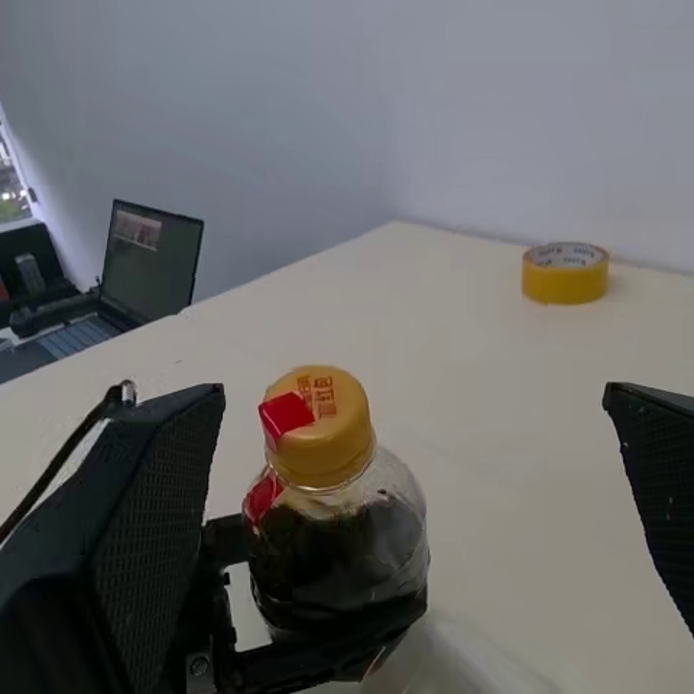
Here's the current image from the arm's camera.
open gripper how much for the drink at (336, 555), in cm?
Roughly 6.2 centimetres

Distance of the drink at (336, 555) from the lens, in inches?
Roughly 6.9 inches

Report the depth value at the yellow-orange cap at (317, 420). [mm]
Roughly 154 millimetres

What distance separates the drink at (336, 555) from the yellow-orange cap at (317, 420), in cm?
Roughly 5.0 centimetres

